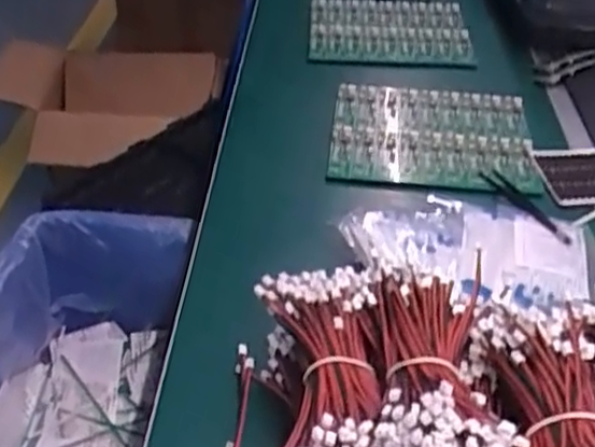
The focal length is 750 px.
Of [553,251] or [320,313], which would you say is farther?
[553,251]

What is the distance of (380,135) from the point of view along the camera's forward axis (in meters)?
0.75

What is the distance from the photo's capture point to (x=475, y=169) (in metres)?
0.71

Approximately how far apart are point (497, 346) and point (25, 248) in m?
0.58

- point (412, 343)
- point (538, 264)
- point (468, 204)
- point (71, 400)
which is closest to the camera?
point (412, 343)

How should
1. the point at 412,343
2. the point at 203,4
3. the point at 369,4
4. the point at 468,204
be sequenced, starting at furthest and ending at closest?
the point at 203,4 → the point at 369,4 → the point at 468,204 → the point at 412,343

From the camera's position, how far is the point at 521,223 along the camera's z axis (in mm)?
634

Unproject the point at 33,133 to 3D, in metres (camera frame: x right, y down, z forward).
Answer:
(-0.550, -0.188, 1.581)

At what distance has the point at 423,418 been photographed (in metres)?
0.37

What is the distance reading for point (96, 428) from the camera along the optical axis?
82.0 cm

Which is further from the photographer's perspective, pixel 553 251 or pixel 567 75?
pixel 567 75

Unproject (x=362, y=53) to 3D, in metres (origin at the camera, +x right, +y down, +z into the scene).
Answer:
(0.077, -0.201, 0.891)

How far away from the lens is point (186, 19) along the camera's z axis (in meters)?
1.76

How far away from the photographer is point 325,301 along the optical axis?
462 millimetres

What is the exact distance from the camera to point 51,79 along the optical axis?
5.900ft

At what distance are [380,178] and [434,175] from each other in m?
0.05

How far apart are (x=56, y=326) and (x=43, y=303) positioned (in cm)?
4.5

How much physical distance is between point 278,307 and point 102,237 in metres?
0.47

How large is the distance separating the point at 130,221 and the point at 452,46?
43.2 cm

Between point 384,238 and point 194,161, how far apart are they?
763 mm

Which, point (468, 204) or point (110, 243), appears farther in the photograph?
point (110, 243)

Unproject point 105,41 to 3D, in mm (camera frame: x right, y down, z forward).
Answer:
(-450, -428, 1786)

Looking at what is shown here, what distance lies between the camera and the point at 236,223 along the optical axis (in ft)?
2.29
